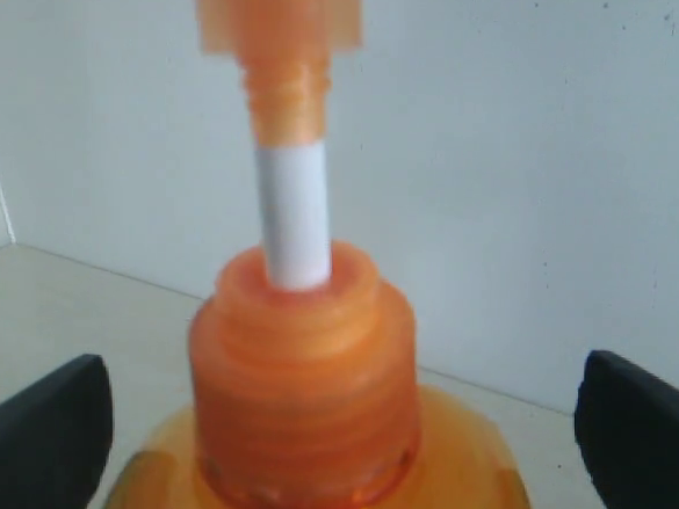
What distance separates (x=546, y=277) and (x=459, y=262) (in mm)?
60

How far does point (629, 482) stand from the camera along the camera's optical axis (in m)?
0.10

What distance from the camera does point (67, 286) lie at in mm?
637

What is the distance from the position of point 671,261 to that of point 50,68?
1.833ft

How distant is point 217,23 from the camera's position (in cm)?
43.6

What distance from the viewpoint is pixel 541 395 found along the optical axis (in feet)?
1.37

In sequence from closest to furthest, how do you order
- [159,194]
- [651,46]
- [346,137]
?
[651,46] → [346,137] → [159,194]

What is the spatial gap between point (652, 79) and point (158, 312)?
0.47 meters

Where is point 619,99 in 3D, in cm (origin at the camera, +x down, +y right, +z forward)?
(-8.7, 15.6, 31.5)

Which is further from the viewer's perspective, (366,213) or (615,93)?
(366,213)

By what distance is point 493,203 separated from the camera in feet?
1.24

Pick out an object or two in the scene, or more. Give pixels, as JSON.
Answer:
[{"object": "bottle", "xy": [307, 379]}, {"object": "white stem", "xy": [294, 215]}]

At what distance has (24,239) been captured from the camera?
28.24 inches

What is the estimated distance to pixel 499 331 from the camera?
1.360 ft

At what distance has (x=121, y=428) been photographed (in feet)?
1.39

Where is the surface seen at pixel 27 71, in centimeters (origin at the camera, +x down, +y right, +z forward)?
(-18.5, -31.4, 58.0)

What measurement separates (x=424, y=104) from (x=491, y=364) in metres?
0.20

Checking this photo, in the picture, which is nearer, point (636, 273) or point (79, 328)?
point (636, 273)
